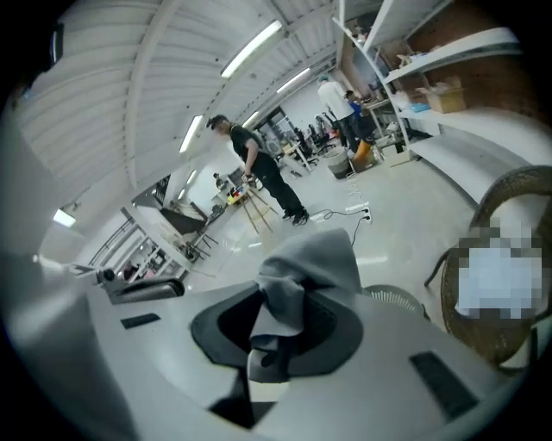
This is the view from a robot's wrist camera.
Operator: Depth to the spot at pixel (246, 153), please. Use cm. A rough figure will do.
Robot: 126 centimeters
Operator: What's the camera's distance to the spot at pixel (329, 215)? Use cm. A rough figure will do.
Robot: 146 centimeters
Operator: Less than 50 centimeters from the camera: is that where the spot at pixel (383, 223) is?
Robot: No
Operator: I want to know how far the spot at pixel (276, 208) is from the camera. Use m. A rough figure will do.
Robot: 2.63 meters
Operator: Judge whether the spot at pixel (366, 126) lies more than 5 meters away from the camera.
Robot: No
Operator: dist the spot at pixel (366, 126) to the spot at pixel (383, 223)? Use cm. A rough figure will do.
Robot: 251 centimeters
